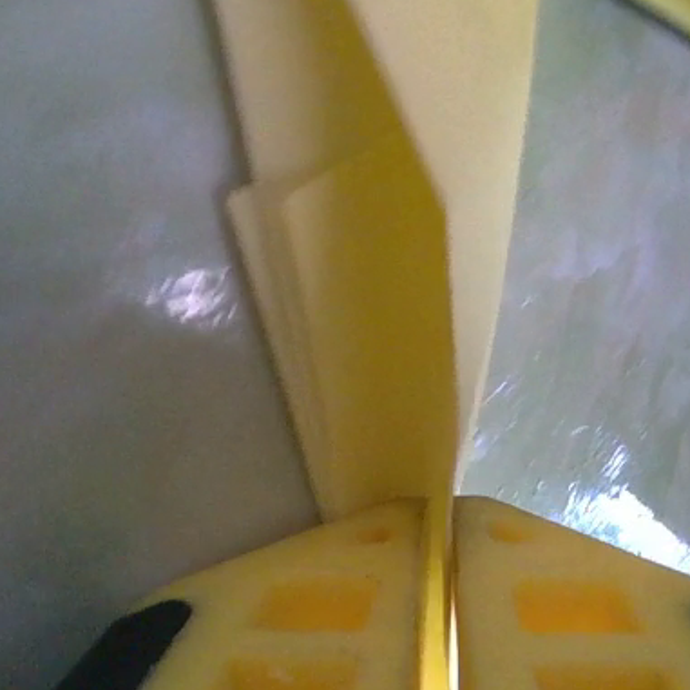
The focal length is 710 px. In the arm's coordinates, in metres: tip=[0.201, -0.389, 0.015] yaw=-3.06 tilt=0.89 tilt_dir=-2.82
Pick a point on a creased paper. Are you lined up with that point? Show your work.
Creased paper: pixel (397, 194)
Going straight down, the gripper lands at: (434, 485)
Offset right in the image ≈ -0.006 m
Offset up in the image ≈ 0.041 m
Image right, in the arm's axes = (cos(yaw), sin(yaw)) = (cos(-3.06), sin(-3.06)) = (-0.997, -0.082)
Image up, in the arm's axes = (-sin(yaw), cos(yaw)) = (0.082, -0.997)
Move = offset right · image right + offset up · image up = -0.006 · (-0.997, -0.082) + 0.041 · (0.082, -0.997) = (0.009, -0.040) m
Goal = tip + move = (0.201, -0.389) + (0.009, -0.040) = (0.210, -0.429) m
Distance to move = √(0.009² + (-0.040)²) = 0.041 m
Lined up (within 0.02 m)? 0.041 ≥ 0.02, so no
